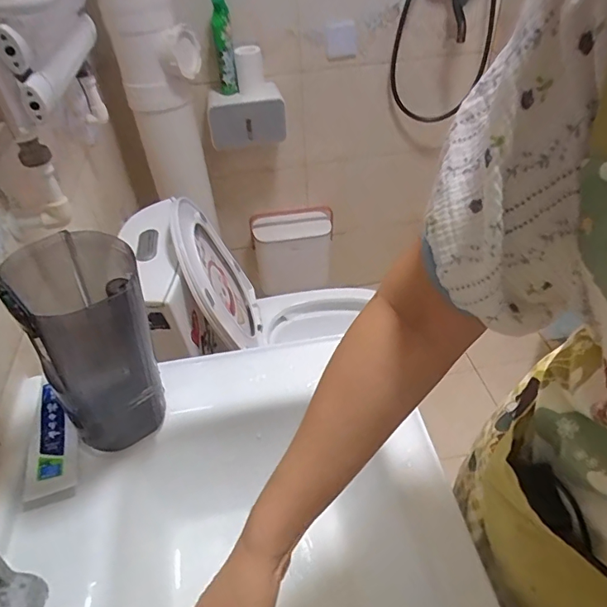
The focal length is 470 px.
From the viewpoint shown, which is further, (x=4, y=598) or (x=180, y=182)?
(x=180, y=182)

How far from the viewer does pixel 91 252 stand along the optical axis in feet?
1.658

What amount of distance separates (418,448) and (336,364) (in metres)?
0.215

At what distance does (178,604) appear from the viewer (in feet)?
1.772

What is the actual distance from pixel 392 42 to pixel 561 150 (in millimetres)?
1277

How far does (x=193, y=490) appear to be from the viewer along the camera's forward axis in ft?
1.916

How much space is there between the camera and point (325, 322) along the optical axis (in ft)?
4.500

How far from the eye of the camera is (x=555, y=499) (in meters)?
0.408

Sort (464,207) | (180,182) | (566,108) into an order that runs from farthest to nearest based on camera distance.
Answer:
(180,182), (464,207), (566,108)

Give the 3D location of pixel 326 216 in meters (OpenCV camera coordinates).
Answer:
(0.080, -0.306, 1.636)

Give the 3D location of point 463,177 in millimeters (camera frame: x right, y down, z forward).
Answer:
(100, -79, 293)

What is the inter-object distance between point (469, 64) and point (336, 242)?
0.704 meters

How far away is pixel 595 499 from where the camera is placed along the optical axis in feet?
1.173

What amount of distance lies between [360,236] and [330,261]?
15.9cm

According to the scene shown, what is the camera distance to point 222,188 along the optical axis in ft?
5.256

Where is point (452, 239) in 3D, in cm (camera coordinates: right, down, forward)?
(9.3, -4.0, 29.0)

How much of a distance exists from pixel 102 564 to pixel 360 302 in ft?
3.410

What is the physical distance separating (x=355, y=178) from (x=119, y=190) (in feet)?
2.569

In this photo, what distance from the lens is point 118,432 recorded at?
56.1 centimetres

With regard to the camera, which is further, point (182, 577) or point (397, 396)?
point (182, 577)

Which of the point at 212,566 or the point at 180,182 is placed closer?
the point at 212,566

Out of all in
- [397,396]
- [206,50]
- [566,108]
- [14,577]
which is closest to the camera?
[566,108]

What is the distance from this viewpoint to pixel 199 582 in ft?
1.837
